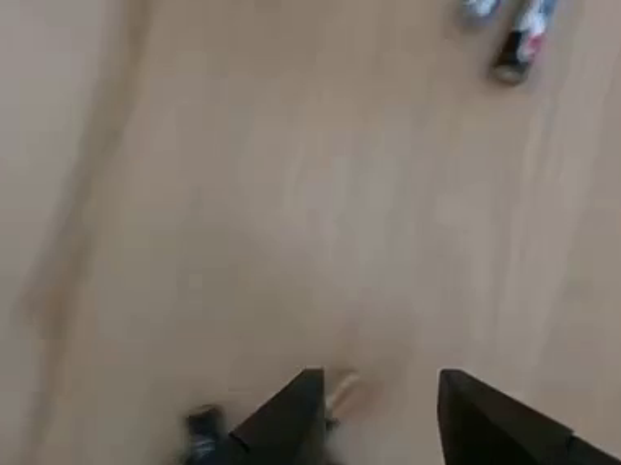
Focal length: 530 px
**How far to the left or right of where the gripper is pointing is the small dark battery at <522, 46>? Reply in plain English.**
Measured left/right from the fingertips, the small dark battery at <522, 46> sits 4.5 centimeters right.

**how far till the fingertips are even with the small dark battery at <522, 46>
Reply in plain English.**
The fingertips would draw level with the small dark battery at <522, 46> after a forward move of 7.5 centimeters.

